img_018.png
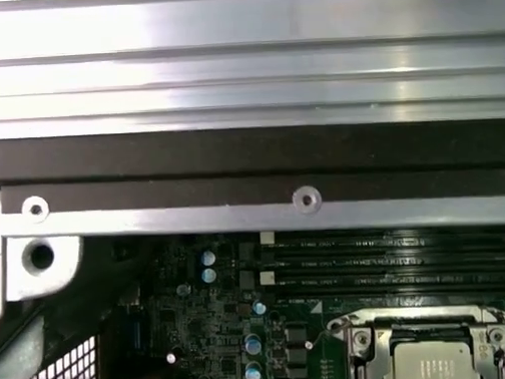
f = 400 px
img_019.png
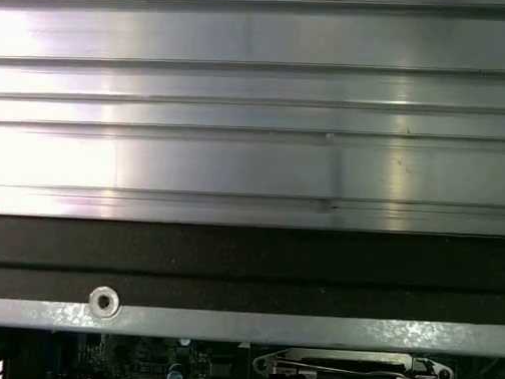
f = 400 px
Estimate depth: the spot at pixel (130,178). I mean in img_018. 7.2 cm.
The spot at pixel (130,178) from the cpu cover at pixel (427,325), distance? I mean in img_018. 19.5 cm.
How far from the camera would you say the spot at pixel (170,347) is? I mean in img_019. 20.6 cm.
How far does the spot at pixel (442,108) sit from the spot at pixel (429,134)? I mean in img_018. 21.0 cm.
